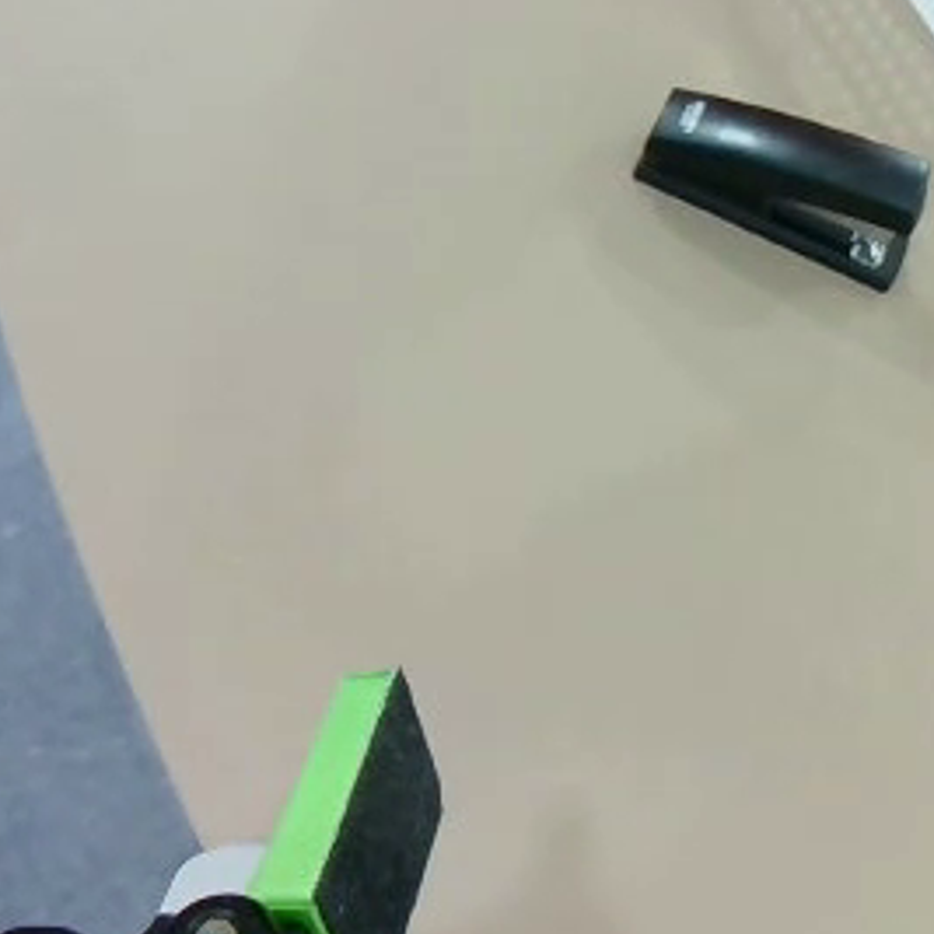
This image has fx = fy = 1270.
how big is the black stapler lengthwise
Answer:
Around 10.9 cm long.
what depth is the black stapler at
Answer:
I'd say 49.6 cm.
